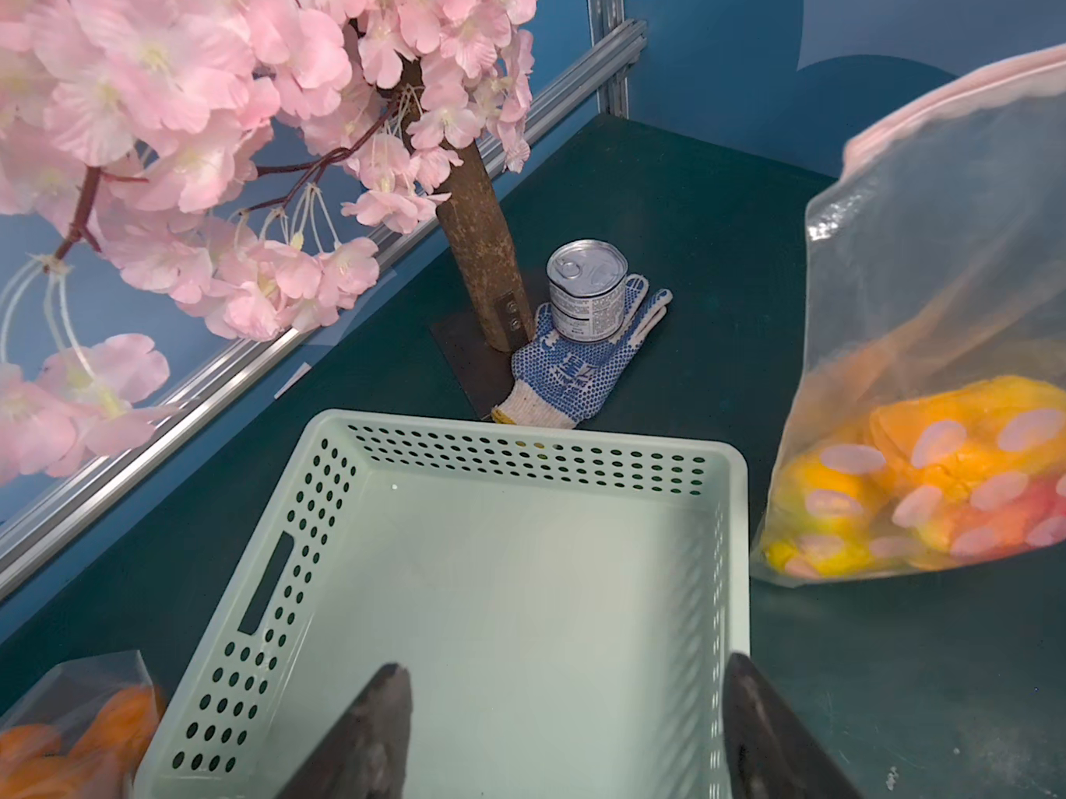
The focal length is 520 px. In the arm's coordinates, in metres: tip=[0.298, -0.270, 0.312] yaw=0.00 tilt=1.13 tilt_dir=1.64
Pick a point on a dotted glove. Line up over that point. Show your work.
Dotted glove: pixel (575, 365)
Where the gripper would land: (628, 765)
Offset right in the picture: about -0.025 m
Offset up in the picture: about 0.285 m
Picture right, in the arm's axes = (cos(yaw), sin(yaw)) = (cos(0.00), sin(0.00)) = (1.000, 0.000)
Picture up, in the arm's axes = (-sin(yaw), cos(yaw)) = (0.000, 1.000)
Move = offset right * picture right + offset up * picture up = -0.025 * (1.000, 0.000) + 0.285 * (0.000, 1.000) = (-0.025, 0.285) m
New position = tip + move = (0.298, -0.270) + (-0.025, 0.285) = (0.273, 0.015) m
Distance to move = sqrt((-0.025)^2 + 0.285^2) = 0.286 m
Already lined up (within 0.02 m)? 0.286 >= 0.02, so no
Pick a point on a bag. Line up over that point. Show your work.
Bag: pixel (1035, 229)
Where the gripper would land: (628, 765)
Offset right in the picture: about 0.150 m
Offset up in the picture: about 0.118 m
Picture right, in the arm's axes = (cos(yaw), sin(yaw)) = (cos(0.00), sin(0.00)) = (1.000, 0.000)
Picture up, in the arm's axes = (-sin(yaw), cos(yaw)) = (0.000, 1.000)
Move = offset right * picture right + offset up * picture up = 0.150 * (1.000, 0.000) + 0.118 * (0.000, 1.000) = (0.150, 0.118) m
New position = tip + move = (0.298, -0.270) + (0.150, 0.118) = (0.448, -0.152) m
Distance to move = sqrt(0.150^2 + 0.118^2) = 0.191 m
Already lined up (within 0.02 m)? 0.191 >= 0.02, so no
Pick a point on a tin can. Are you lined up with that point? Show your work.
Tin can: pixel (587, 295)
Where the gripper would land: (628, 765)
Offset right in the picture: about -0.008 m
Offset up in the picture: about 0.316 m
Picture right, in the arm's axes = (cos(yaw), sin(yaw)) = (cos(0.00), sin(0.00)) = (1.000, 0.000)
Picture up, in the arm's axes = (-sin(yaw), cos(yaw)) = (0.000, 1.000)
Move = offset right * picture right + offset up * picture up = -0.008 * (1.000, 0.000) + 0.316 * (0.000, 1.000) = (-0.008, 0.316) m
New position = tip + move = (0.298, -0.270) + (-0.008, 0.316) = (0.290, 0.046) m
Distance to move = sqrt((-0.008)^2 + 0.316^2) = 0.316 m
Lined up (within 0.02 m)? 0.316 >= 0.02, so no
